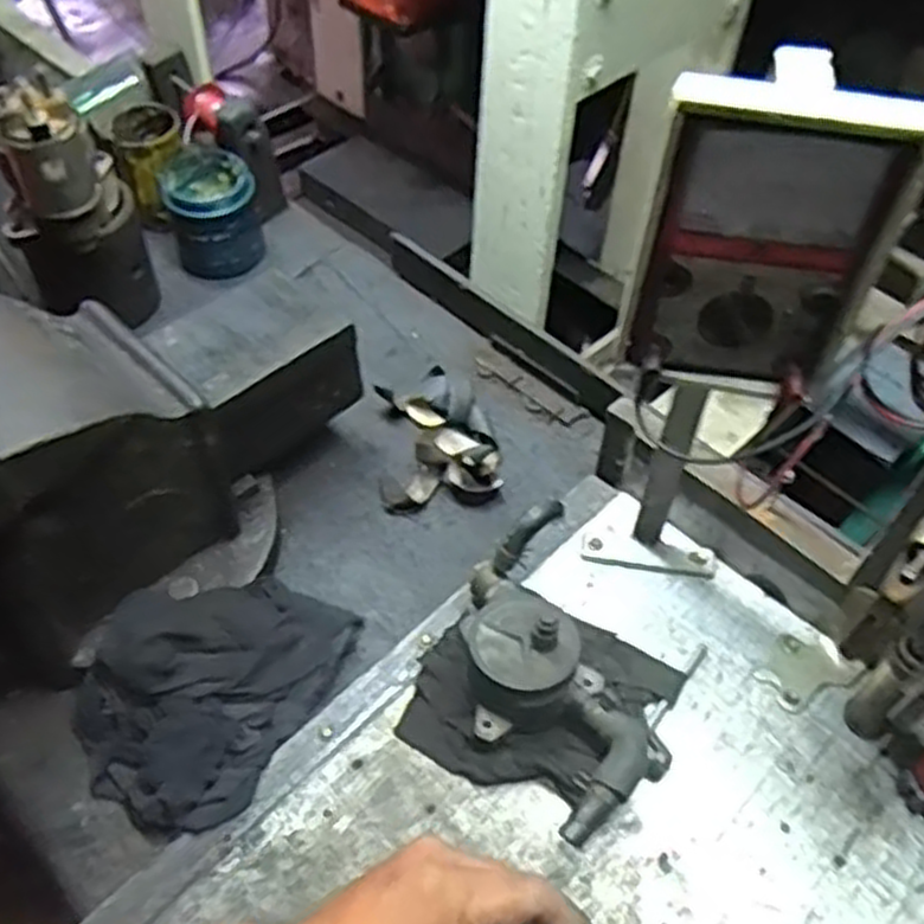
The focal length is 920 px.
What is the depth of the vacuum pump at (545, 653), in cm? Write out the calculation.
Endpoints: (495, 552), (608, 819)
Physical span: about 20.1 cm
Apparent span = sqrt((608 - 495)^2 + (819 - 552)^2) = 290 px
Distance = focal length * physical span / apparent span = 920 * 20.1 / 290 = 63.8 cm
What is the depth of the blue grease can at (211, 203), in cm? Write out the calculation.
Endpoints: (211, 145), (211, 279)
Physical span: about 14.2 cm
Apparent span = 279 - 145 = 134 px
Distance = focal length * physical span / apparent span = 920 * 14.2 / 134 = 97.5 cm
